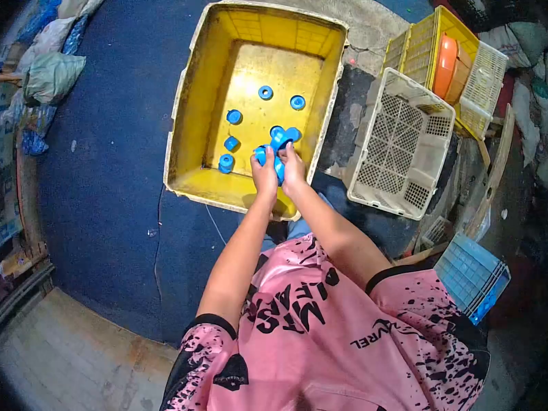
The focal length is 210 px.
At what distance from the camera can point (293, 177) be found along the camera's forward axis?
0.498 m

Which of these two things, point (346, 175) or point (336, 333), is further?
point (346, 175)

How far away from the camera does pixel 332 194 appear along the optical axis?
1.345 meters

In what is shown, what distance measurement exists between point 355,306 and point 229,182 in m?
0.633

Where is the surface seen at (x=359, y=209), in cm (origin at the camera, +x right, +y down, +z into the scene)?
(57.8, 2.7, 134.4)

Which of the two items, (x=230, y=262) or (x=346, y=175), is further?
(x=346, y=175)

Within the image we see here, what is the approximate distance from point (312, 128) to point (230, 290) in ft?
2.162

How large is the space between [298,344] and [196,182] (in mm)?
589

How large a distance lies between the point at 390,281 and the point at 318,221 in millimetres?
207

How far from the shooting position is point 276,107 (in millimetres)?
764

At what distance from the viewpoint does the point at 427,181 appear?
67.1 centimetres

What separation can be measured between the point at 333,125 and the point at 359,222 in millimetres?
907

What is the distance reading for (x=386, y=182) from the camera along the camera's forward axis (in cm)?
79.9

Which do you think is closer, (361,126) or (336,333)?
(336,333)

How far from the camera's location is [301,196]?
47.8 cm

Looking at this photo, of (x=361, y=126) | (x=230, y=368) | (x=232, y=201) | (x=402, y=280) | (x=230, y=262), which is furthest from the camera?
(x=361, y=126)

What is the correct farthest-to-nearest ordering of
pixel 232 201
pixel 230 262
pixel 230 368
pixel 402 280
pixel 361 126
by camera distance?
1. pixel 361 126
2. pixel 232 201
3. pixel 230 262
4. pixel 402 280
5. pixel 230 368

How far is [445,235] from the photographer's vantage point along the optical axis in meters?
1.290

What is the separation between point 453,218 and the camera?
1.459 meters

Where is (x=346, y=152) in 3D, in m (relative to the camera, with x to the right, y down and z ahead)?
(0.281, -0.205, 0.765)

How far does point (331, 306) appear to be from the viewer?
0.908ft

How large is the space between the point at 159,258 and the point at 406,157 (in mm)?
1835

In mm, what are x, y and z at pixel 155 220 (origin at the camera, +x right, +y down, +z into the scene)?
(-887, 113, 1390)
